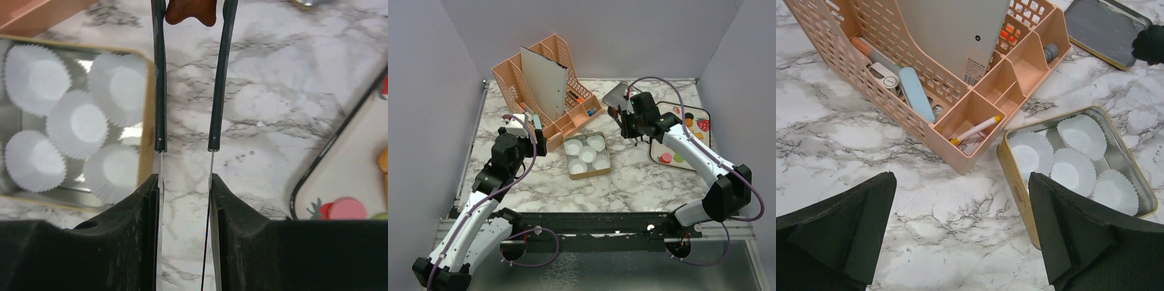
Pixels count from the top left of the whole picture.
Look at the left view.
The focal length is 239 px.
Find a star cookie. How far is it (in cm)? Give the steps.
Pixel: (191, 11)
Edge pixels: (166, 13), (216, 13)
Size in pixels = 216 − 166 = 50 px
Physical size ≈ 3.1 cm
Distance from the camera = focal length × physical size / size in pixels = 239 × 3.1 / 50 = 14.8 cm
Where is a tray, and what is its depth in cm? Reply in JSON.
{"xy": [357, 151], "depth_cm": 28.8}
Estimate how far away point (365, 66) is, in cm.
27.5
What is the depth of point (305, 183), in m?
0.299
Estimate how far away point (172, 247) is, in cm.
33.3
